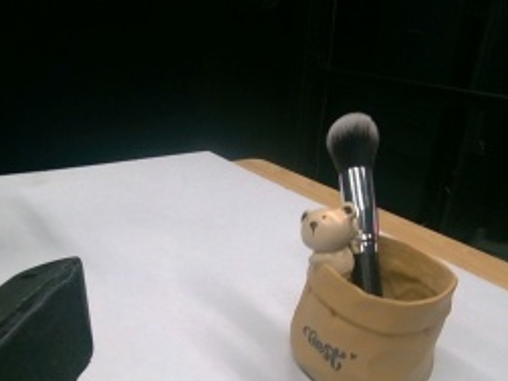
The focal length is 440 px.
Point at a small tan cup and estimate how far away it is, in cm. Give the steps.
Location: (363, 335)
Opposite edges: (302, 298), (434, 347)
Apparent span = sqrt((434 - 302)**2 + (347 - 298)**2) = 141 px
Real span ~ 7.5 cm
Depth = focal length * real span / apparent span = 440 * 7.5 / 141 = 23.4 cm
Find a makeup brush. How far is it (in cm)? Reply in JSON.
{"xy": [353, 136], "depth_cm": 25.9}
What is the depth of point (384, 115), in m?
1.587
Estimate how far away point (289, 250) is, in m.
0.417
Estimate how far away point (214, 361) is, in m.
0.274
